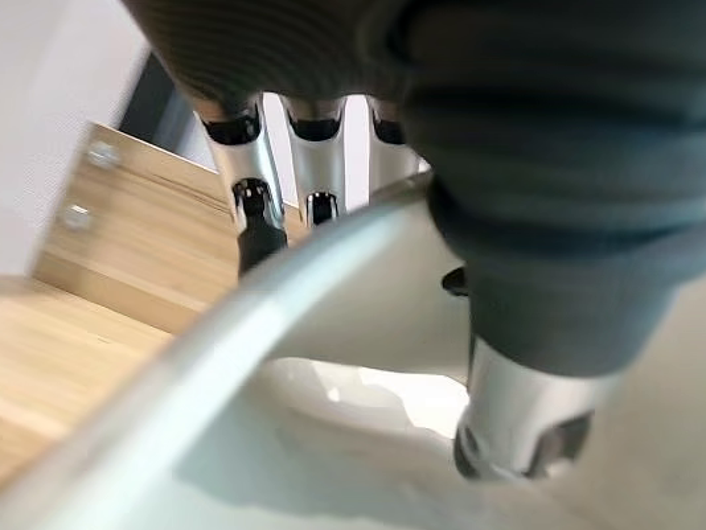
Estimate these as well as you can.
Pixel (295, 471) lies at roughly 9 cm from the camera.
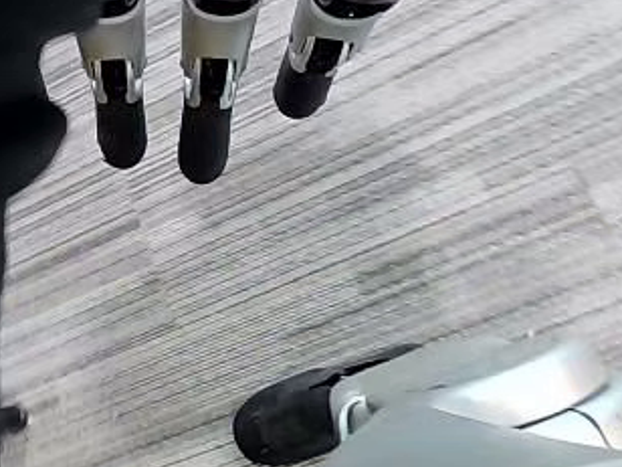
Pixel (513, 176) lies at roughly 56 cm from the camera.
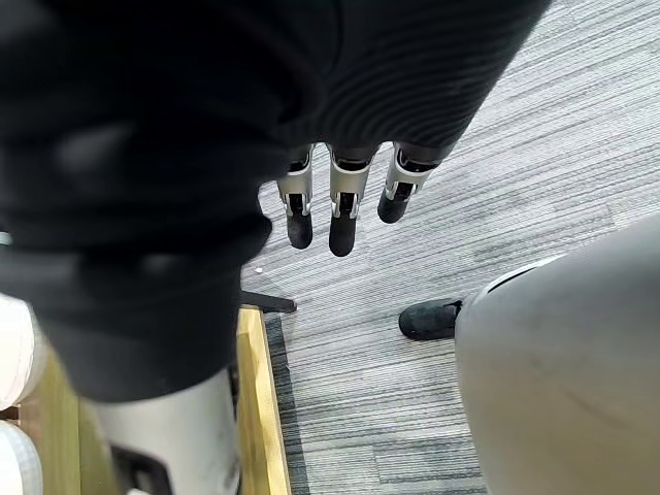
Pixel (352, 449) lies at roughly 55 cm from the camera.
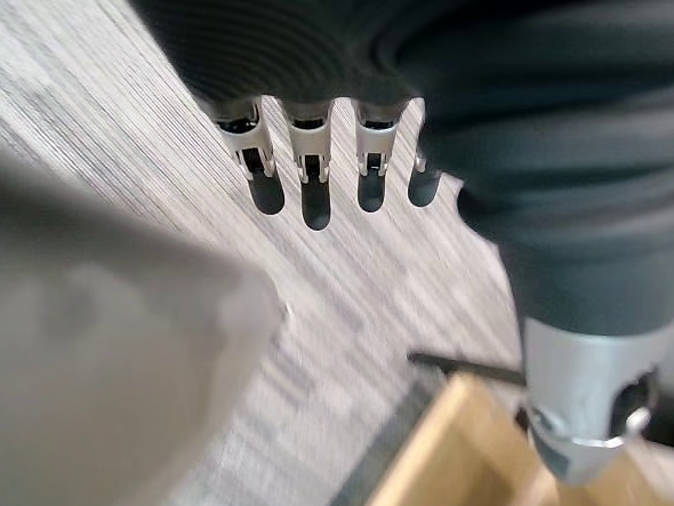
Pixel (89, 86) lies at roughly 43 cm from the camera.
